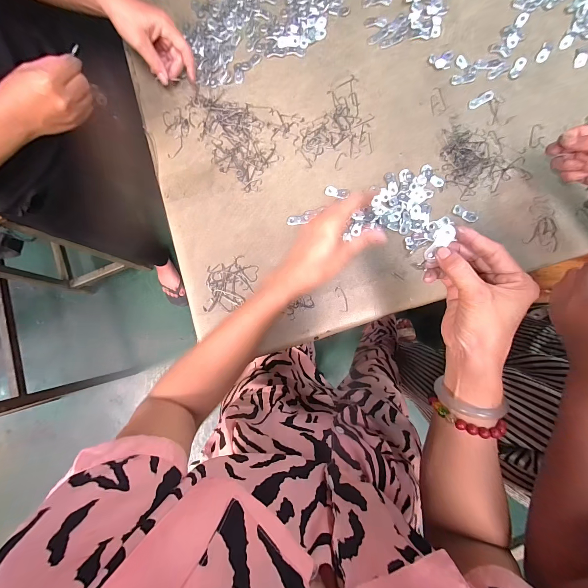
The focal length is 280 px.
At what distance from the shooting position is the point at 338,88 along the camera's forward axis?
1.553ft

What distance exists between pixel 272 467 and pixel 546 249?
1.566ft

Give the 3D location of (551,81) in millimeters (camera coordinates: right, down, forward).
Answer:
(407, -335, 447)

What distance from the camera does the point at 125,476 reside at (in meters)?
0.19

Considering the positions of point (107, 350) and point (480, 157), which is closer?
point (480, 157)

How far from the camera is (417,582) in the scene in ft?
0.67

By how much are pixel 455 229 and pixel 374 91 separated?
34.4cm

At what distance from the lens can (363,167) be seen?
1.495 ft

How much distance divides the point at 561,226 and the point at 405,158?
0.25 meters

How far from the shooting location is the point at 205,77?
48.8cm

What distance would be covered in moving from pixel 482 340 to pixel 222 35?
621 millimetres

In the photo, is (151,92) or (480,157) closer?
(480,157)

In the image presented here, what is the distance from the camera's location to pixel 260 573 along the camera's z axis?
15.9 centimetres

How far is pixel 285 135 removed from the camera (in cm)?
47.0

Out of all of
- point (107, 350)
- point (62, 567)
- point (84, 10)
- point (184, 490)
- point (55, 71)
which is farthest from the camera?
point (107, 350)

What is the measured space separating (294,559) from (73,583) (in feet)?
0.39

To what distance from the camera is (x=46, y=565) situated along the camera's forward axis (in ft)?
0.41

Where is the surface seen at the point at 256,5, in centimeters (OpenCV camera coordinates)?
(-6.6, -51.0, 50.0)

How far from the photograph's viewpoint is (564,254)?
409mm

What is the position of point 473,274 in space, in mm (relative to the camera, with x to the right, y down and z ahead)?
(157, -17, 247)

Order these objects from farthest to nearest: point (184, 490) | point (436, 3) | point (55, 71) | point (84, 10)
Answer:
point (436, 3), point (84, 10), point (55, 71), point (184, 490)

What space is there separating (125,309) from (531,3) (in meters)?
1.54

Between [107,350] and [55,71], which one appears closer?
[55,71]
